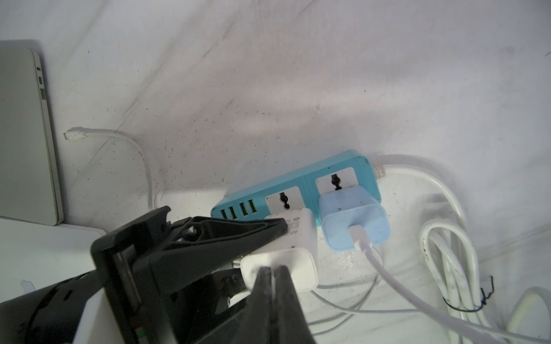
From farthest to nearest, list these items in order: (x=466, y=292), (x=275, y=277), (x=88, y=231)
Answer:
(x=88, y=231) > (x=466, y=292) > (x=275, y=277)

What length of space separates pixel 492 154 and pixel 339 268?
0.172 m

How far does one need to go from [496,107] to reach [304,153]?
0.166 m

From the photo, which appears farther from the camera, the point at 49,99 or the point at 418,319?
the point at 49,99

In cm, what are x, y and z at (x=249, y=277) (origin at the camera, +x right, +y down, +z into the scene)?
(-1.4, 6.2, 11.7)

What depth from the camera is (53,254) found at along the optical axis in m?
0.279

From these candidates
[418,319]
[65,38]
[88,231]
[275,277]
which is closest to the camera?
[275,277]

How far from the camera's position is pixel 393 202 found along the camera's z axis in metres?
0.192

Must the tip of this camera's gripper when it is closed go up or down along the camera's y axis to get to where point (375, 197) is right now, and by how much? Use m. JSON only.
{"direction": "up", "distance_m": 0.028}

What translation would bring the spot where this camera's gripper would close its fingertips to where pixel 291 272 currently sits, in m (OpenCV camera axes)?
(0.010, 0.006, 0.017)

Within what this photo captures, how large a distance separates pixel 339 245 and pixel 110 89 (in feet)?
0.961

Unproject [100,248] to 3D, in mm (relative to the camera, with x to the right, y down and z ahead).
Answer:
(-98, 43, 109)

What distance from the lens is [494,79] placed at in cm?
16.1

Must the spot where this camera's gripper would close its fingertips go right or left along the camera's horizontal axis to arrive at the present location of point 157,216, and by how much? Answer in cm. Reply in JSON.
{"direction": "left", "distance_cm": 7.9}

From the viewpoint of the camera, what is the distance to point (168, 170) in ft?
0.764

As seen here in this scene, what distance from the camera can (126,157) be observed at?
0.241m

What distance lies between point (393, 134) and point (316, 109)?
76 mm

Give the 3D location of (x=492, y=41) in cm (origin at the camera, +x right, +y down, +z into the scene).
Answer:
(18.0, -9.7, 15.7)

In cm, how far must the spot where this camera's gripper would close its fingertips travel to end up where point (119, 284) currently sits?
9.2

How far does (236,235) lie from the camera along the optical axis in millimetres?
137

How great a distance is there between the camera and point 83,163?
25.5 cm

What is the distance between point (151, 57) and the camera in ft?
0.700

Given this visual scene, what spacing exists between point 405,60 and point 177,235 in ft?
0.747

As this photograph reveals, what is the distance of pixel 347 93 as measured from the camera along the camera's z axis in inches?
7.23

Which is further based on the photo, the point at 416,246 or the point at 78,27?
the point at 78,27

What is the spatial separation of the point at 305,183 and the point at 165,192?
0.177 m

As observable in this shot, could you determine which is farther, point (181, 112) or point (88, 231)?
point (88, 231)
